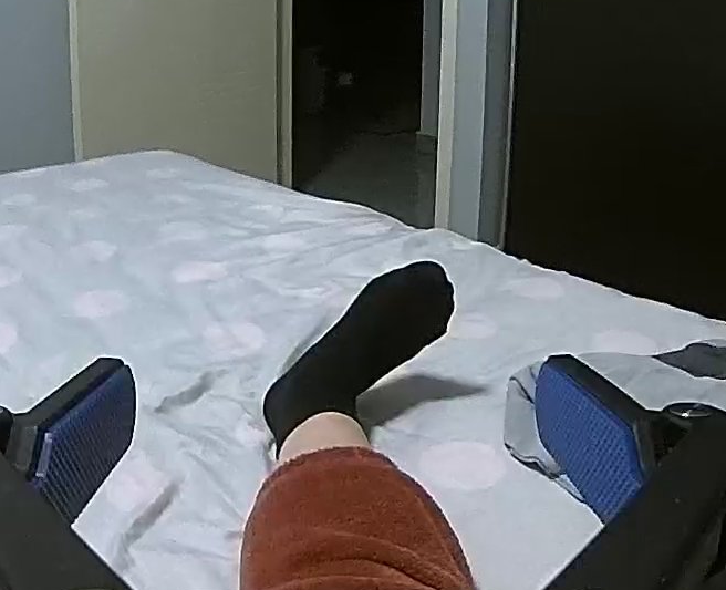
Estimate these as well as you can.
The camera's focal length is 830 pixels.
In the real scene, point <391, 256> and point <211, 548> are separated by sixty-one centimetres, point to point.
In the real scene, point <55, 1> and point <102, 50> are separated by twenty centimetres, point to point.
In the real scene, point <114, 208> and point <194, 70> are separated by one hundred twenty-five centimetres, point to point.
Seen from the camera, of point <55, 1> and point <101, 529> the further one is point <55, 1>.
